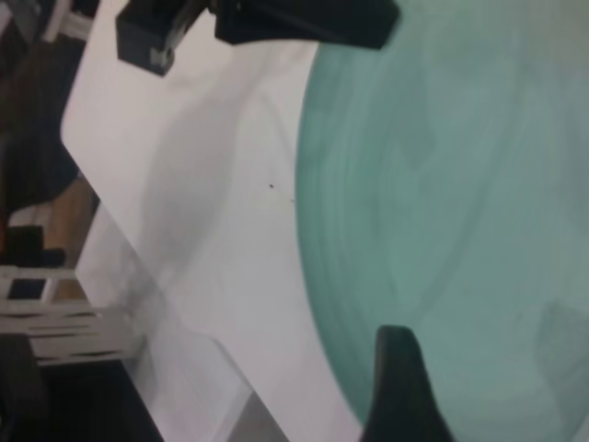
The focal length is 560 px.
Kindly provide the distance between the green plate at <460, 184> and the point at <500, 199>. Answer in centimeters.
2.4
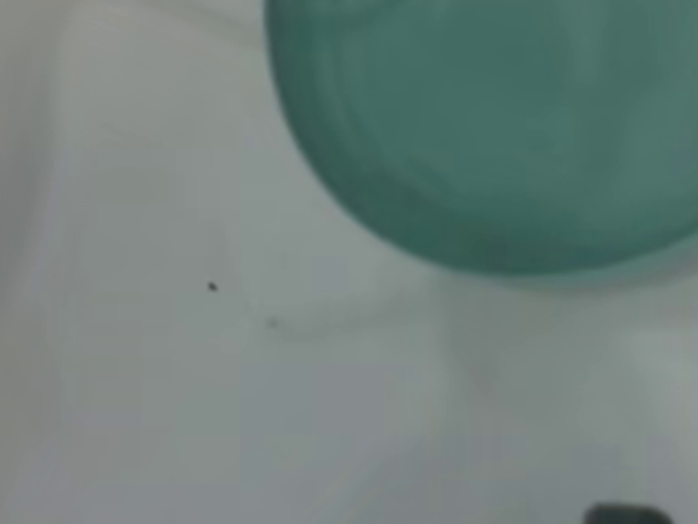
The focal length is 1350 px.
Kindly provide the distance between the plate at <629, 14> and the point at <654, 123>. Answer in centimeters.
3.1
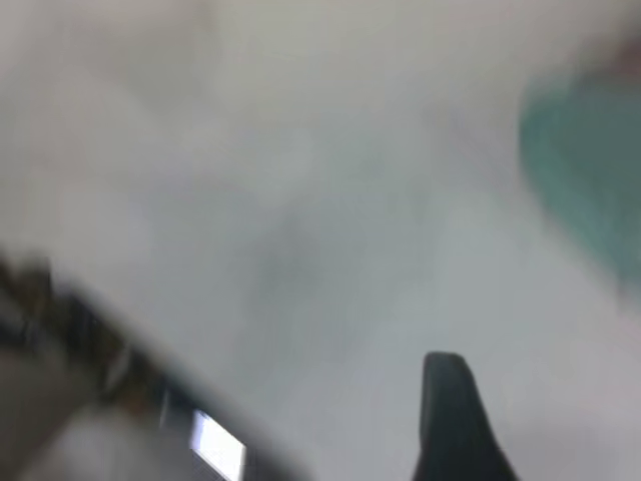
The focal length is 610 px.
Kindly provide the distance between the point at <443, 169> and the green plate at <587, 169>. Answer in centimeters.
11.0
